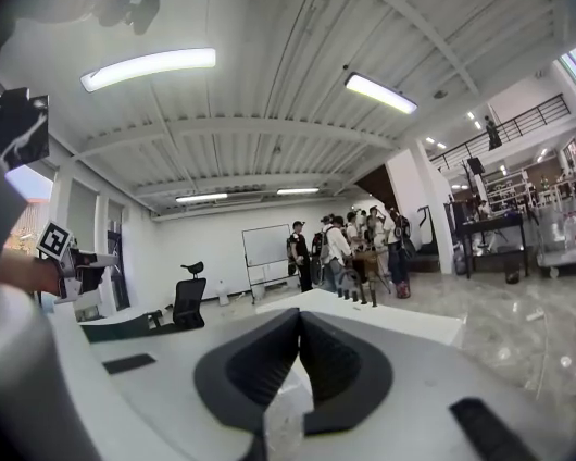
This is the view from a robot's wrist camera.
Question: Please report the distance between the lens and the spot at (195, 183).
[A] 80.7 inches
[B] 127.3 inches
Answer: [B]

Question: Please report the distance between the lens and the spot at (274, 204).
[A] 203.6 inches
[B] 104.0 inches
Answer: [A]

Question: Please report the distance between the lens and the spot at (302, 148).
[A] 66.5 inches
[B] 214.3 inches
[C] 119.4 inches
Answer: [C]

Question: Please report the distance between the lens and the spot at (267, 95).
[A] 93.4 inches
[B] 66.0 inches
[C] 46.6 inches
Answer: [B]

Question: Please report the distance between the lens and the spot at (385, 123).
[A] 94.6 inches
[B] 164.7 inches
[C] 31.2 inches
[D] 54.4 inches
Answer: [A]

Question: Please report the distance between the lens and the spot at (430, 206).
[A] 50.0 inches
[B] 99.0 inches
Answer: [B]

